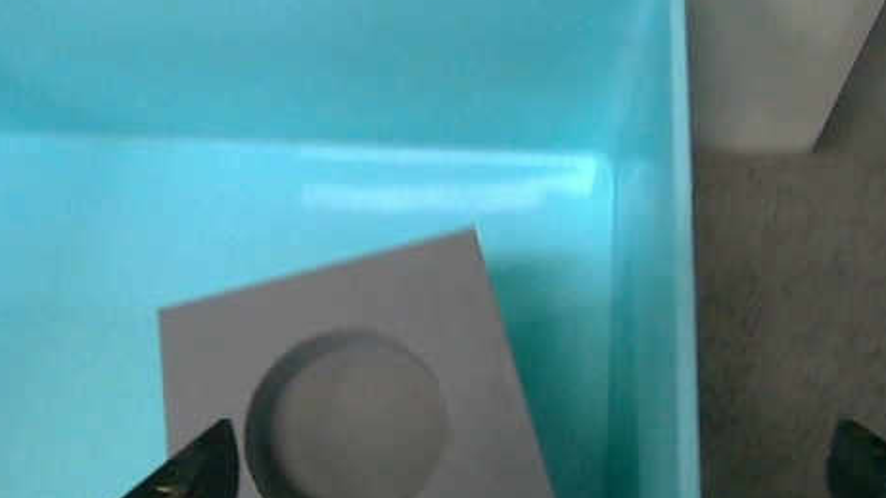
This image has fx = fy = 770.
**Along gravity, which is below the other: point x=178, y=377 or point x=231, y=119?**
point x=231, y=119

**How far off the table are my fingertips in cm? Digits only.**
16.3

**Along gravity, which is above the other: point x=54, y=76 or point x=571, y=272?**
point x=54, y=76

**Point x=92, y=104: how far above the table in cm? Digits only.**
2.4

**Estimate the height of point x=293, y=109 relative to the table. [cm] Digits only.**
2.5

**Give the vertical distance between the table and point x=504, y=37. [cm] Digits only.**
6.6

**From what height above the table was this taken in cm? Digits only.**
26.4

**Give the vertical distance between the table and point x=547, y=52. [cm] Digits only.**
5.9

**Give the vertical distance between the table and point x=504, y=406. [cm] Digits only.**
8.3

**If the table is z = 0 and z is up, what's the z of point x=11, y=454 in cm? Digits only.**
0.0

